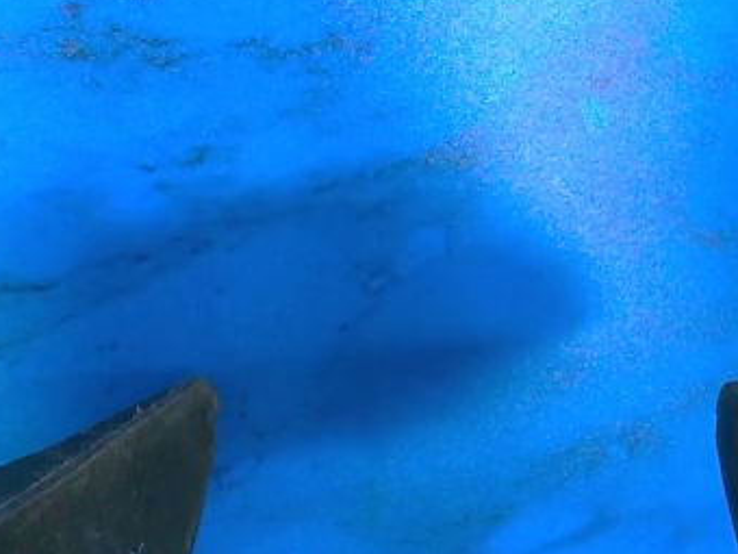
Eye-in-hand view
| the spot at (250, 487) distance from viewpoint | 16.7 centimetres |
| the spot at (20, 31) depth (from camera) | 13.2 centimetres |
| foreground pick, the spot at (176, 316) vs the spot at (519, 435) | the spot at (176, 316) |
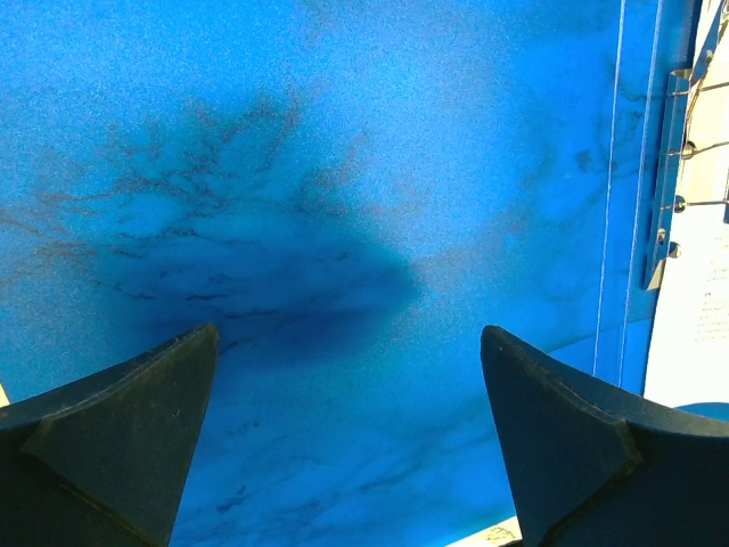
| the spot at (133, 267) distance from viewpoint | 13.7 centimetres |
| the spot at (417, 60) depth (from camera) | 14.8 centimetres |
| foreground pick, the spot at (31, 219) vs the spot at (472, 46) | the spot at (31, 219) |
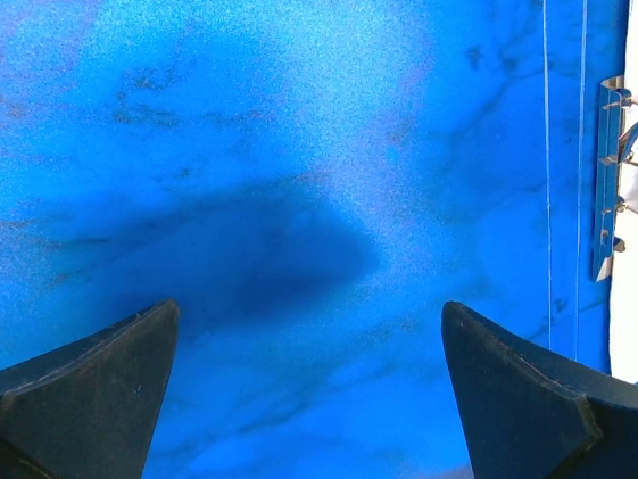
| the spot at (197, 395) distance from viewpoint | 17.1 centimetres |
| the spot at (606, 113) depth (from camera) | 19.0 centimetres |
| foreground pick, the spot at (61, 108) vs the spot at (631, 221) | the spot at (61, 108) |
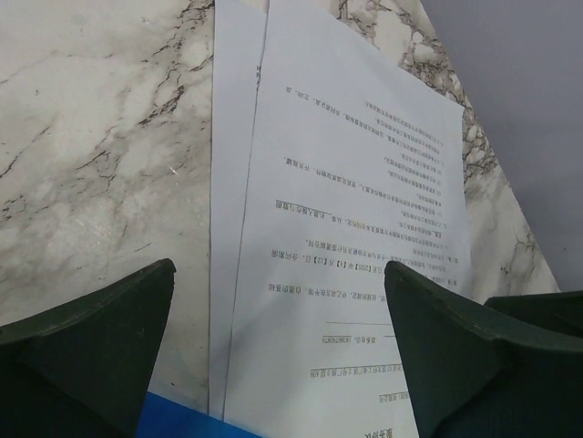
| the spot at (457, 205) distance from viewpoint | 30.4 centimetres |
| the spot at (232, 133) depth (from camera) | 18.3 centimetres |
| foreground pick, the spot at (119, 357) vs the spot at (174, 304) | the spot at (119, 357) |
